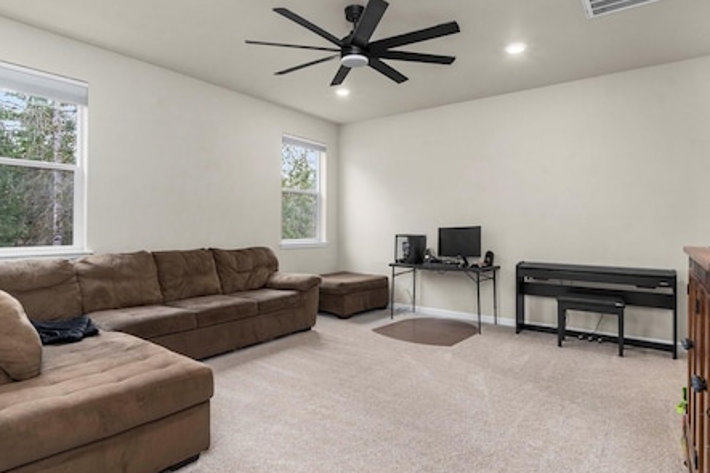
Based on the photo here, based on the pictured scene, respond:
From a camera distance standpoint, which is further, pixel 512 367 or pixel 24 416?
pixel 512 367

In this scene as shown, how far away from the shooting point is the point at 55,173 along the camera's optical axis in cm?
366

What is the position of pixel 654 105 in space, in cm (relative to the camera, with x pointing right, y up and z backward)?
(286, 125, -415)

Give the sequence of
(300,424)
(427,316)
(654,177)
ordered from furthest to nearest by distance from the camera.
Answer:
(427,316) → (654,177) → (300,424)

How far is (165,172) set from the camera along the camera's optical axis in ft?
14.3

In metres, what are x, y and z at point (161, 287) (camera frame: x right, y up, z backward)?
(-1.79, -0.48, -4.03)

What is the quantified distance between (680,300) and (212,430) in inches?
164

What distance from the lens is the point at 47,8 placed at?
10.3 feet

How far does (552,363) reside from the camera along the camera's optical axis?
364cm

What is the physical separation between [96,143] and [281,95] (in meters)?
2.08

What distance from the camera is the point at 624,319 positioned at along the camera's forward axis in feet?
13.3

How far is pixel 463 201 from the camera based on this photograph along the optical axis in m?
5.39

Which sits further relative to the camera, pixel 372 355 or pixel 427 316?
pixel 427 316

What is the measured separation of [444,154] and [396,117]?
93 cm

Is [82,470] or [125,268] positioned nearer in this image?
[82,470]

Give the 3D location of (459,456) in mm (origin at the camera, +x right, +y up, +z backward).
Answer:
(521, -1100, -2172)

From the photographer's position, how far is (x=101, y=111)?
153 inches

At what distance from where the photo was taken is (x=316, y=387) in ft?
10.1

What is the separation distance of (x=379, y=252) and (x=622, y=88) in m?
3.43

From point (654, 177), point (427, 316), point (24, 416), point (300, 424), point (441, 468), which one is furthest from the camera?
point (427, 316)

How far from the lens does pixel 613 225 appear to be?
4.38m

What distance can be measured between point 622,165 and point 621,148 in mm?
177

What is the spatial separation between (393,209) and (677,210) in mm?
3168
